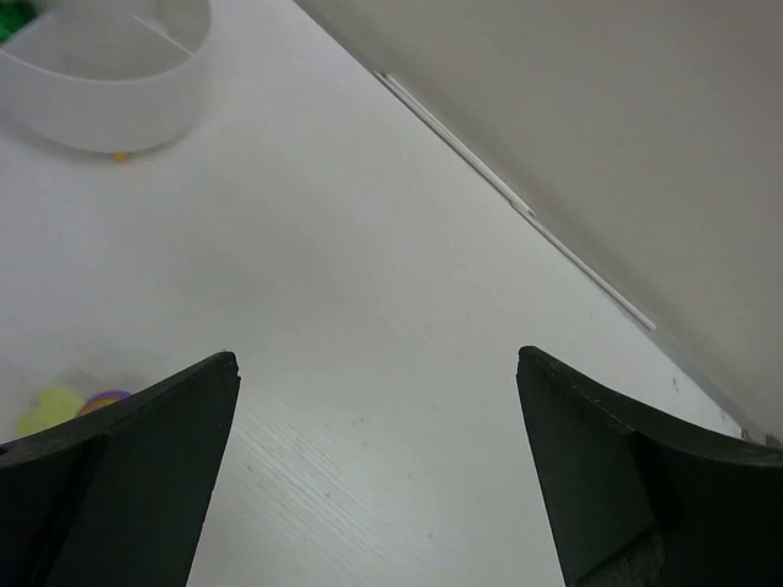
In the approach direction, what's the distance between the fingertips and the white divided dish near (82, 88)? Answer in a sentence.
=> Moving straight along its axis, the tool tip reaches the level of the white divided dish near (82, 88) after 19.7 cm.
The white divided dish near (82, 88) is to the right of the end effector, true?
=> No
